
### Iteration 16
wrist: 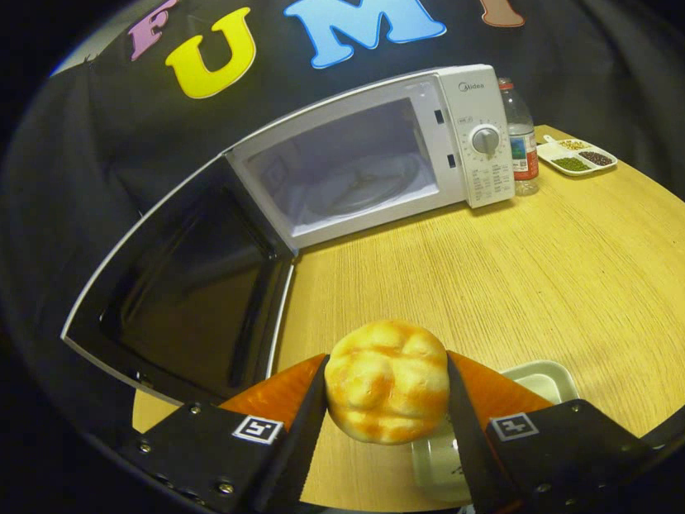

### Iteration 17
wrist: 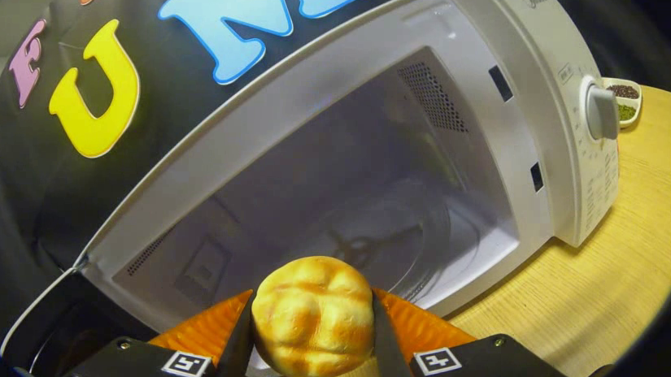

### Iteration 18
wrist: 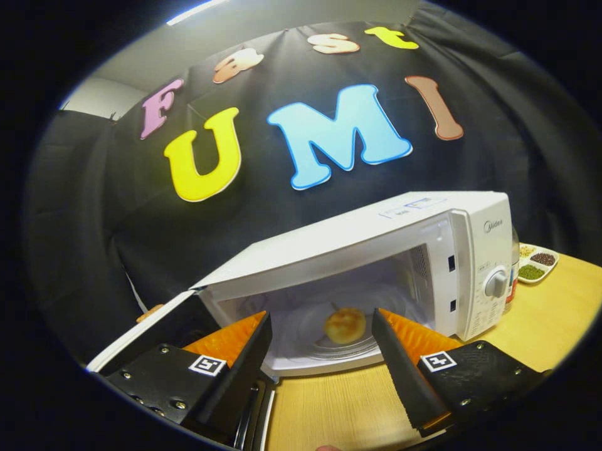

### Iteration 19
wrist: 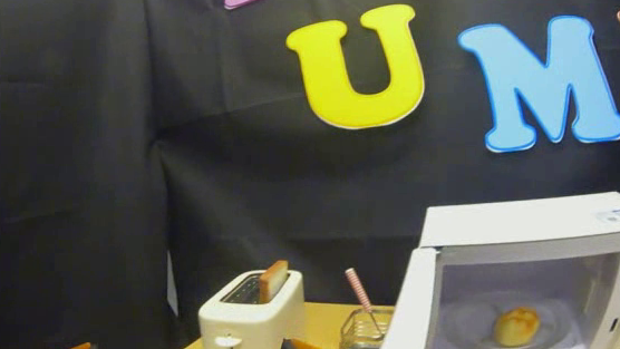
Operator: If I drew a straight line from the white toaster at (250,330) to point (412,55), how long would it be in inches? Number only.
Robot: 27.4
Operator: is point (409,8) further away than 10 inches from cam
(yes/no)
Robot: Yes
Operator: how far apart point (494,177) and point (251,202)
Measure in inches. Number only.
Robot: 23.0
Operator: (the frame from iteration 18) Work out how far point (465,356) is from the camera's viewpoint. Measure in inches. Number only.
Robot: 2.0
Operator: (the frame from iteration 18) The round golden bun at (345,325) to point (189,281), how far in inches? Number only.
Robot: 22.5
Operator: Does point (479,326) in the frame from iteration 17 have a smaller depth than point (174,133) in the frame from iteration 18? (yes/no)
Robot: Yes
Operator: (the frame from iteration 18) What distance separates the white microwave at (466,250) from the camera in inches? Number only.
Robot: 6.5
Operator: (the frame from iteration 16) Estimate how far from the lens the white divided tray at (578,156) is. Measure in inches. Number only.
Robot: 13.9
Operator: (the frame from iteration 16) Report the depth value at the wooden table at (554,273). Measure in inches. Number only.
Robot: 9.6
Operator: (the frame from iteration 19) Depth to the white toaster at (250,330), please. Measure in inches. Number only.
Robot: 16.6
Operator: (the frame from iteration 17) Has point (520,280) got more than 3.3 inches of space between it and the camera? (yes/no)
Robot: Yes
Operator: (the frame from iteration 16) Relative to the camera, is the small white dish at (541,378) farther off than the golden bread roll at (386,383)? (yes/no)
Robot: Yes
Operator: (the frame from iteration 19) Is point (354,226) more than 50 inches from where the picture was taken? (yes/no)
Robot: No
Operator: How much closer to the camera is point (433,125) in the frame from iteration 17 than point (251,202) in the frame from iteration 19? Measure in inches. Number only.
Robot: 27.4
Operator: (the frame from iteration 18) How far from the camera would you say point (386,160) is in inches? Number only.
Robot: 19.6
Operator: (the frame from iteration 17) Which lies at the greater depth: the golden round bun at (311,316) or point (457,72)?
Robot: point (457,72)
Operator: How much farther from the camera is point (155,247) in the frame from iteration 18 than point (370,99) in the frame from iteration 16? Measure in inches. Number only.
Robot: 12.4
